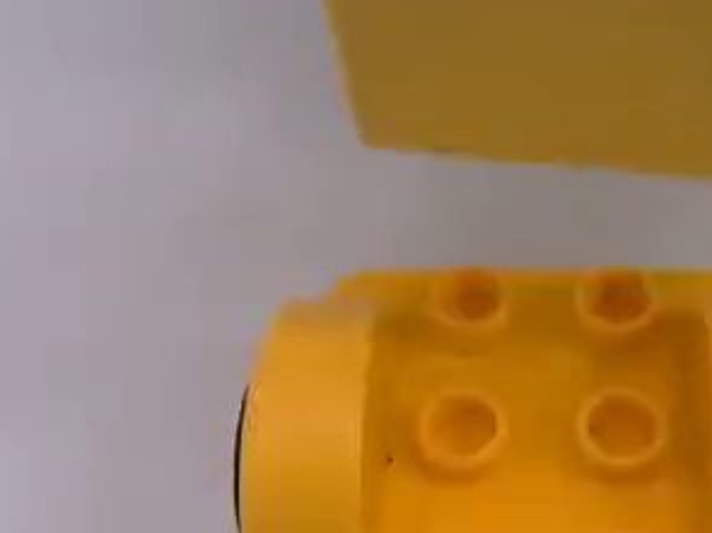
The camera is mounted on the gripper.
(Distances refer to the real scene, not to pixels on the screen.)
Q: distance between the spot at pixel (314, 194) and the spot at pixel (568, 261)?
Around 41 millimetres.

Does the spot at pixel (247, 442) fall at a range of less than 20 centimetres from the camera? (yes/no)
yes

